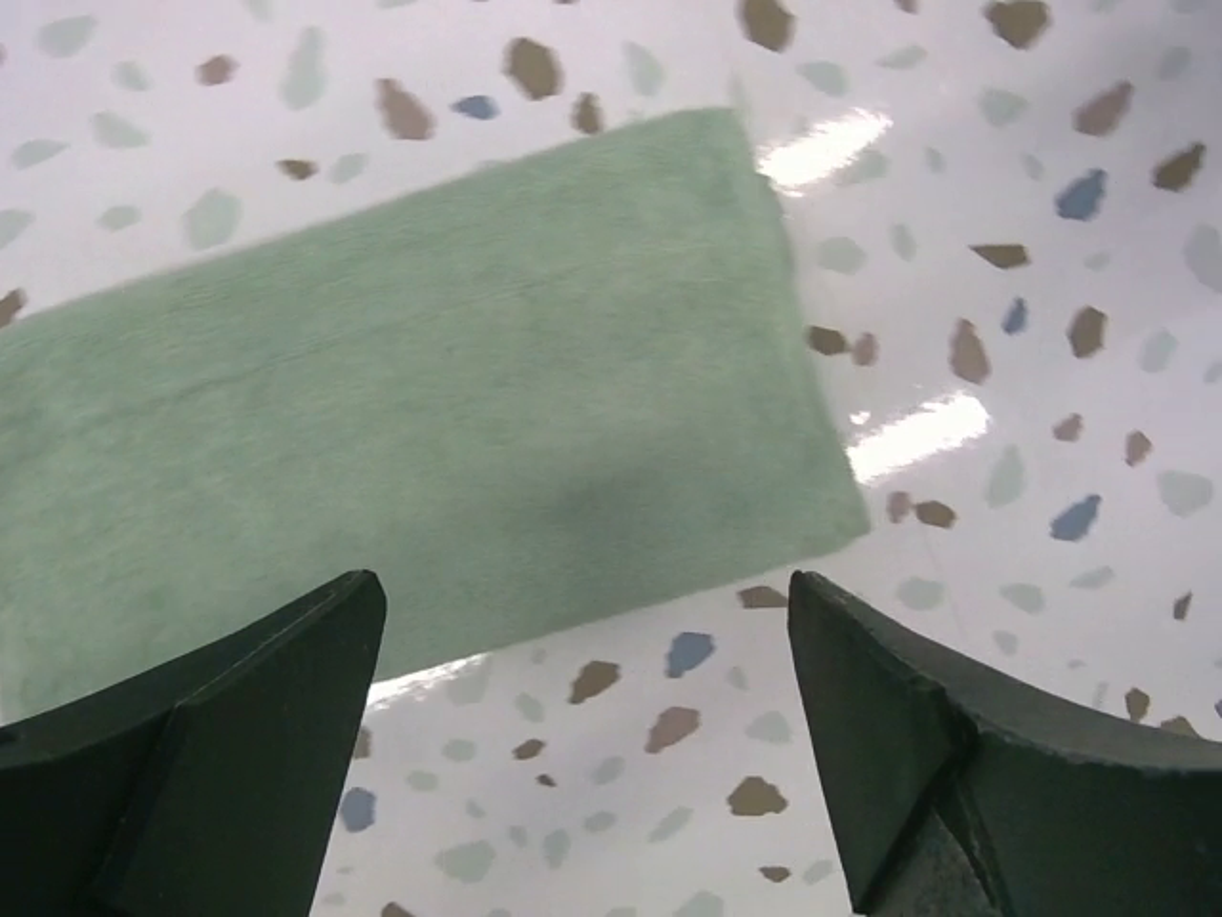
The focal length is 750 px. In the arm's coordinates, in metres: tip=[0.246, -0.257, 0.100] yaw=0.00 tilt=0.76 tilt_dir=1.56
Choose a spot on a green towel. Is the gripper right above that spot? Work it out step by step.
Green towel: pixel (516, 390)
Where the gripper would land: (589, 517)
Gap right in the picture: about -0.023 m
Gap up in the picture: about 0.040 m
Picture right, in the arm's axes = (cos(yaw), sin(yaw)) = (cos(0.00), sin(0.00)) = (1.000, 0.000)
Picture up, in the arm's axes = (-sin(yaw), cos(yaw)) = (0.000, 1.000)
Move = gap right * picture right + gap up * picture up = -0.023 * (1.000, 0.000) + 0.040 * (0.000, 1.000) = (-0.023, 0.040) m
New position = tip + move = (0.246, -0.257) + (-0.023, 0.040) = (0.223, -0.217) m
Length of the move = sqrt((-0.023)^2 + 0.040^2) = 0.046 m
Lined up (within 0.02 m)? 0.046 >= 0.02, so no
